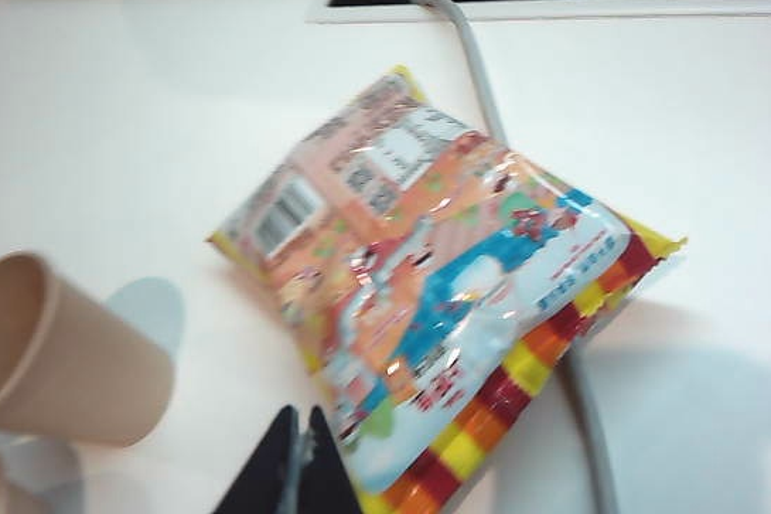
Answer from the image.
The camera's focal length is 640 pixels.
> What's the z-distance of the paper cup at (36, 364) from the camera? Measure in cm. Digits only.
25.5
> how much to nudge the hand left or right for the paper cup at (36, 364)
Measure in cm. Digits only. Count right as positive.
-12.0
